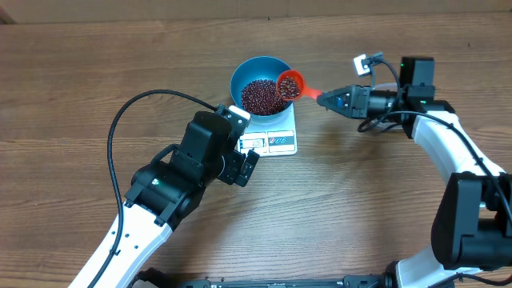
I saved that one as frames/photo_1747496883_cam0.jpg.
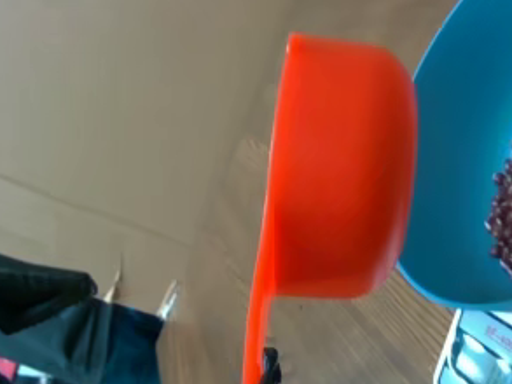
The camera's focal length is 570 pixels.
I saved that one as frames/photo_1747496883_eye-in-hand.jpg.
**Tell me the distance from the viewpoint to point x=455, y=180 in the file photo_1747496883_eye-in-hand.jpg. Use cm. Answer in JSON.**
{"result_cm": 29.5}

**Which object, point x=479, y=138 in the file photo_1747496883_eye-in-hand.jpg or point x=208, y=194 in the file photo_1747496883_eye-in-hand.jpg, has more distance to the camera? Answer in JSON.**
{"result": "point x=208, y=194 in the file photo_1747496883_eye-in-hand.jpg"}

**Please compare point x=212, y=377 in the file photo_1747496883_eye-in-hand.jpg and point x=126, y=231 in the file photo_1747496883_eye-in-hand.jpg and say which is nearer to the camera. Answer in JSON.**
{"result": "point x=212, y=377 in the file photo_1747496883_eye-in-hand.jpg"}

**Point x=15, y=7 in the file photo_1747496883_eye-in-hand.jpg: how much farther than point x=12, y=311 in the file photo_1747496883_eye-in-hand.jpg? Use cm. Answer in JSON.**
{"result_cm": 54.8}

